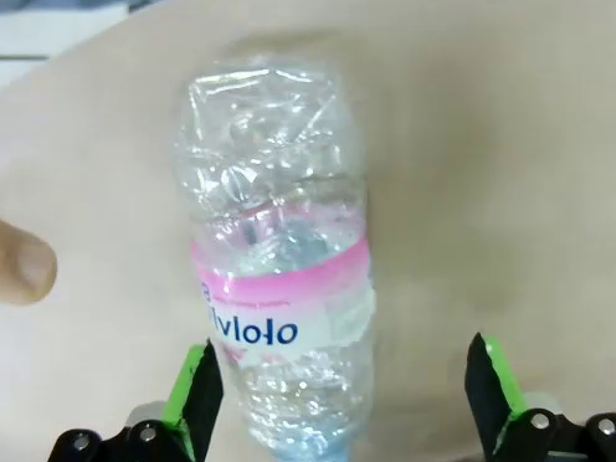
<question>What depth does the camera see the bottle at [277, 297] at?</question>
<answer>approximately 0.118 meters</answer>
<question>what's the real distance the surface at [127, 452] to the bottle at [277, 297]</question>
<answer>approximately 0.055 meters</answer>
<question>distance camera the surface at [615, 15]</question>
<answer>approximately 0.118 meters</answer>
